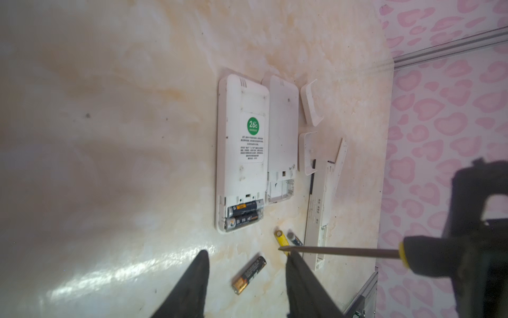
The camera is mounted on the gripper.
Q: how far in front of the tool tip is the white remote seen at x=241, y=154, along the approach
A: roughly 79 mm
Q: To have my jaws aim straight at the white remote seen at x=241, y=154, which way in my camera view: up or down?
A: up
Q: How much lateral travel brings the tool tip in line with the white remote seen at x=241, y=154?
A: 3 mm to the left
